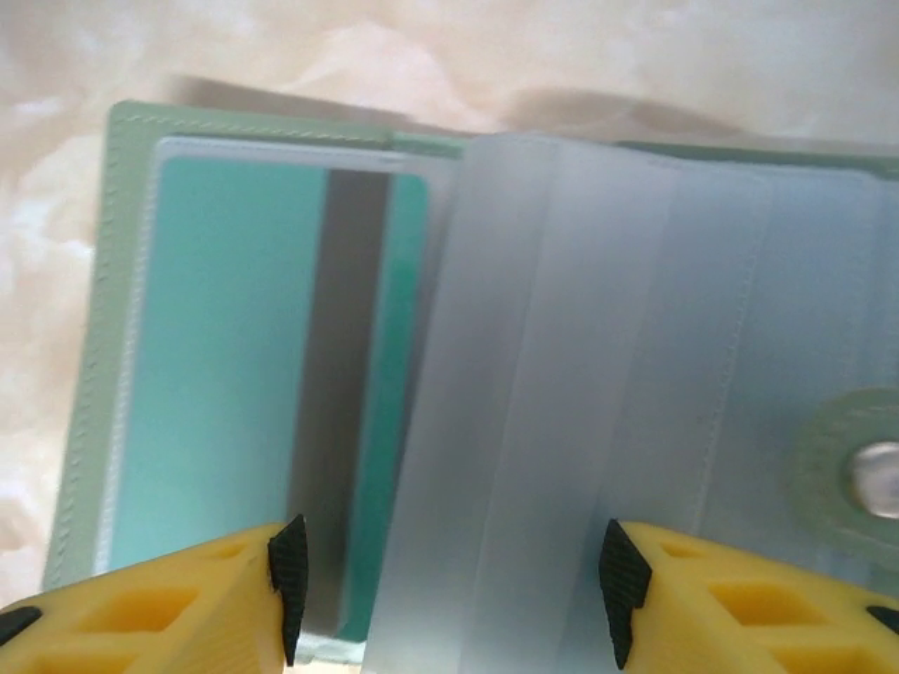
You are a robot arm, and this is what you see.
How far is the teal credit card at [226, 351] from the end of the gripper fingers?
58 mm.
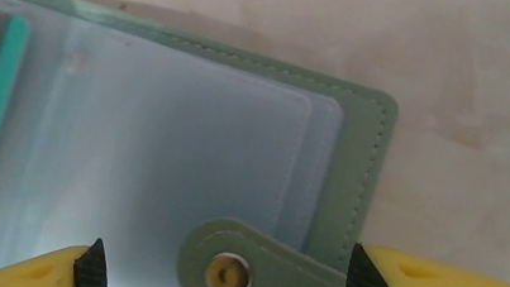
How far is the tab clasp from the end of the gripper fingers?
21 mm.
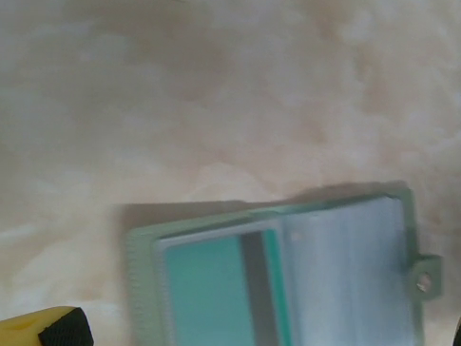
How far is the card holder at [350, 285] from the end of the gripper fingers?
115 mm.
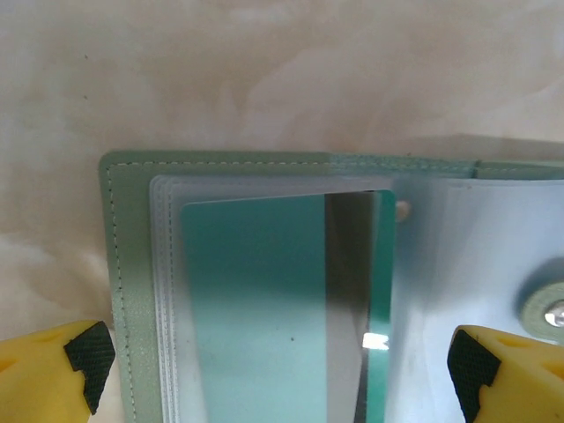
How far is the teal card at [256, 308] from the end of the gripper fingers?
11 mm.
